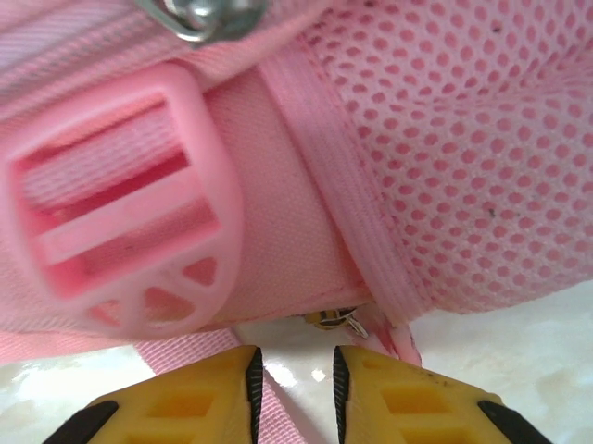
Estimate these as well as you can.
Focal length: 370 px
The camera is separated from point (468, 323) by 11.1 cm.
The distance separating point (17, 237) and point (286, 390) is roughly 8.1 cm.
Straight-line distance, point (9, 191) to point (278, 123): 5.3 cm.
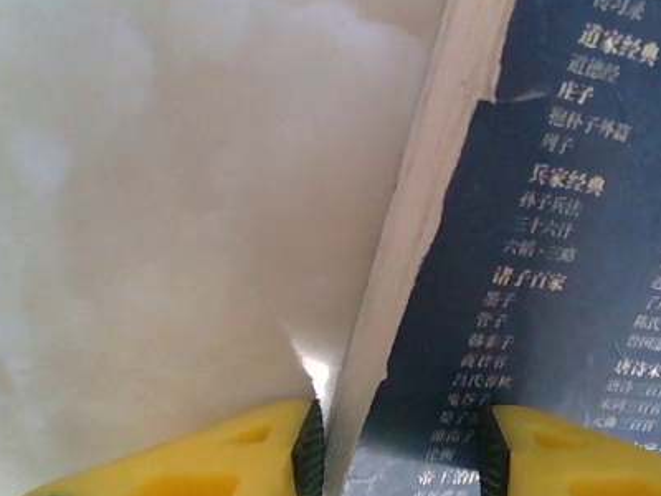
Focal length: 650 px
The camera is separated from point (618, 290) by 8.6 cm.
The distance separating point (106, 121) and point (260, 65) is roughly 1.8 cm.
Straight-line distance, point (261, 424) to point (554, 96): 5.4 cm.
